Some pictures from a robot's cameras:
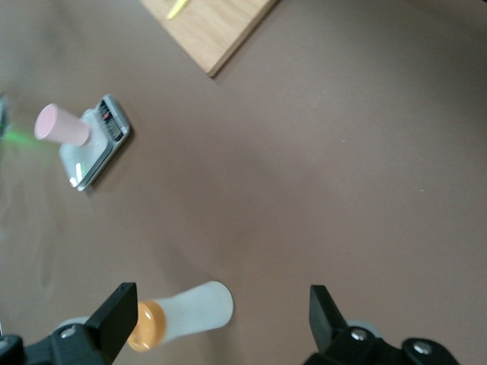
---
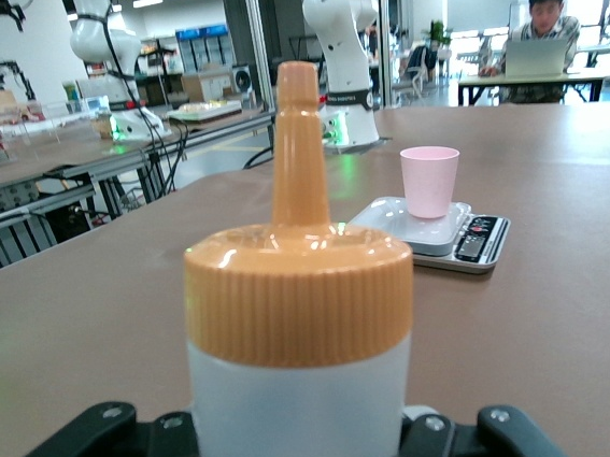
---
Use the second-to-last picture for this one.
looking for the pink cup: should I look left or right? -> left
